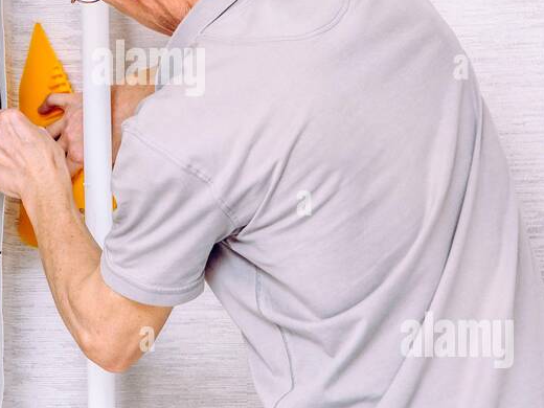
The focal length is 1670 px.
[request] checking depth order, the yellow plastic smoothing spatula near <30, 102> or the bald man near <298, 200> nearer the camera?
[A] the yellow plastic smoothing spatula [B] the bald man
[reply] B
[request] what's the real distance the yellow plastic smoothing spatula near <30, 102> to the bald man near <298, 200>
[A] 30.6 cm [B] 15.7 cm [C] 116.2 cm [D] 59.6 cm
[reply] D
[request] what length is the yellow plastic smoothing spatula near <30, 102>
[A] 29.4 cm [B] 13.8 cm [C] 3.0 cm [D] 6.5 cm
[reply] A
